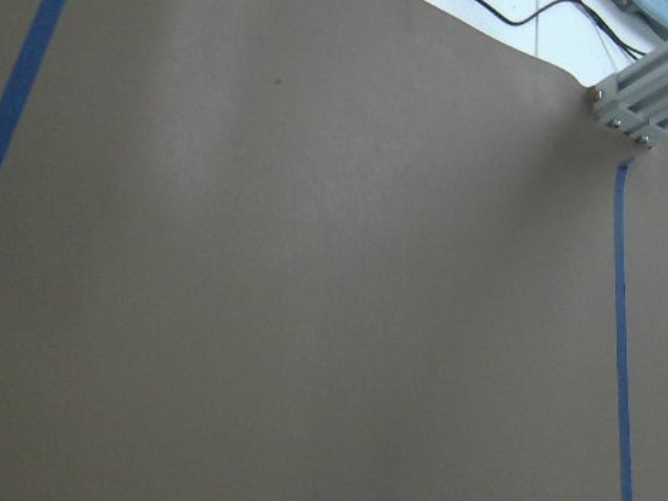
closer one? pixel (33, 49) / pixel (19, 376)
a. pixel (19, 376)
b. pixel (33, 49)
a
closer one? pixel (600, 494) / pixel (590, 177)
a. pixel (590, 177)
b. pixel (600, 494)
b
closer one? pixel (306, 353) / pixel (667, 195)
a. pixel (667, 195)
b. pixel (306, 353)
b
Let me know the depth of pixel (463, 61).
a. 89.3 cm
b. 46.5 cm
b
